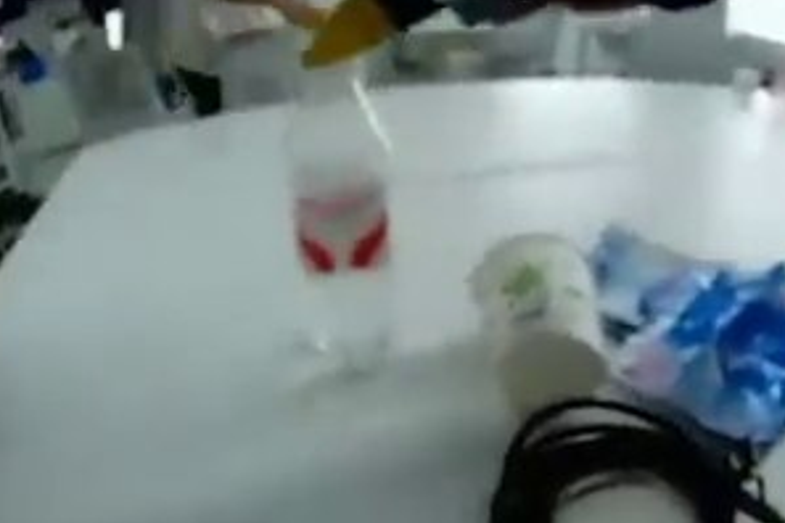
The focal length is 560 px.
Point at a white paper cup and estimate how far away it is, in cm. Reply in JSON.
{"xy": [532, 286], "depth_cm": 27.8}
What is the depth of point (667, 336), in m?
0.303
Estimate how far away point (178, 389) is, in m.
0.300
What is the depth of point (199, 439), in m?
0.268
